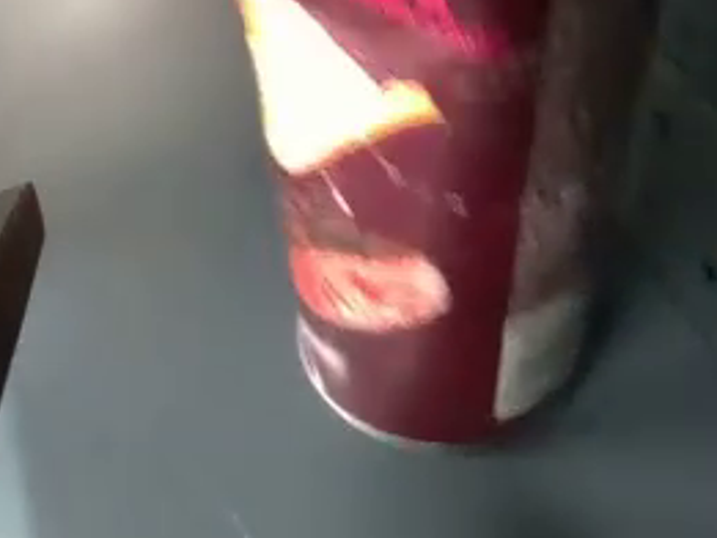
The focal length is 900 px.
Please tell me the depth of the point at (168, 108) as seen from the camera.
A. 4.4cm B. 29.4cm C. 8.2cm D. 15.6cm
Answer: B.
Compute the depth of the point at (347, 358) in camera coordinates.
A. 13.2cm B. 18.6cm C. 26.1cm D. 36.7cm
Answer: B.
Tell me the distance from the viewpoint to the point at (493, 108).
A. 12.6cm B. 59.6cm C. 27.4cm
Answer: A.
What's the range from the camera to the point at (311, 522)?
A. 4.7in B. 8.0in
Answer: B.
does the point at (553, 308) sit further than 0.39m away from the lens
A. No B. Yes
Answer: A.
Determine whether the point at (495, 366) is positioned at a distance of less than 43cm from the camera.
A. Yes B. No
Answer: A.
